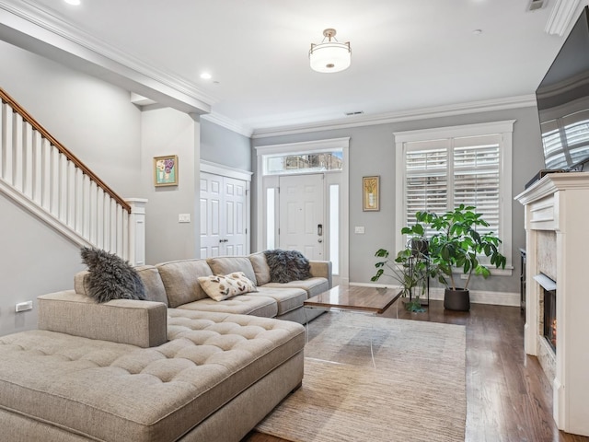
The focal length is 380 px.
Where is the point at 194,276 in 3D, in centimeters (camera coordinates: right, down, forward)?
(-94, 52, 354)

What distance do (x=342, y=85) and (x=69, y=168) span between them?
3.23 metres

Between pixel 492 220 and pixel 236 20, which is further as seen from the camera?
pixel 492 220

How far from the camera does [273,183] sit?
6844 mm

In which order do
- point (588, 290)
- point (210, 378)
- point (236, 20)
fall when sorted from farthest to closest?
1. point (236, 20)
2. point (588, 290)
3. point (210, 378)

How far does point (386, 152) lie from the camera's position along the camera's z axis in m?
5.95

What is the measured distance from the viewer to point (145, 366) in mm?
1755

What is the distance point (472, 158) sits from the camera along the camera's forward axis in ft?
17.7

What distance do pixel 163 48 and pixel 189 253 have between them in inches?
102

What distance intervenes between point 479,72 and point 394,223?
94.3 inches

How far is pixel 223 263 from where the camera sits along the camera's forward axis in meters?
3.96

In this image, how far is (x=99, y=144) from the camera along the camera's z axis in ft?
16.7

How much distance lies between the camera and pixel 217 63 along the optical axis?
162 inches

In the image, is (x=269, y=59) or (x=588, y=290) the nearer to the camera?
(x=588, y=290)

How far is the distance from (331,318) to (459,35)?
318cm

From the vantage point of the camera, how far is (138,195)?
5.59m

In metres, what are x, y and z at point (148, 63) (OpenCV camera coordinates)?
(-1.56, -1.67, 4.03)

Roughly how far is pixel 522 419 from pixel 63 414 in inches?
91.0

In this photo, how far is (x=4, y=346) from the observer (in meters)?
2.00

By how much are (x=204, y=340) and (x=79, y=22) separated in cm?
294

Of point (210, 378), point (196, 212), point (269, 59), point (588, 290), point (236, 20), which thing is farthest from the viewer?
point (196, 212)

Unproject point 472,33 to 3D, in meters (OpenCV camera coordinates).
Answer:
(1.62, -1.70, 3.43)

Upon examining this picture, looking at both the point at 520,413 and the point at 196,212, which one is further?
the point at 196,212
